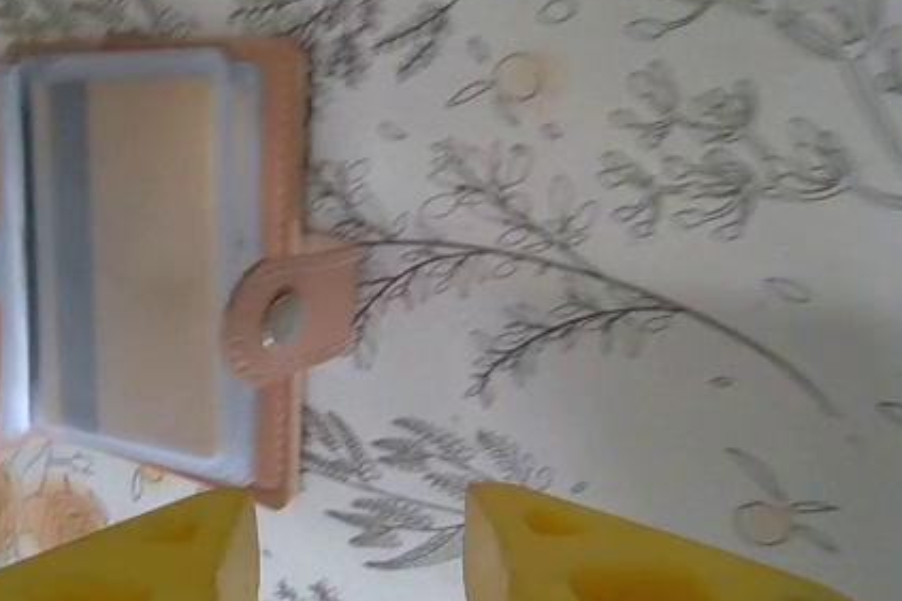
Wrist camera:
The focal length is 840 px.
tool tip to the card holder at pixel 82,263 (centimetres) = 13.1
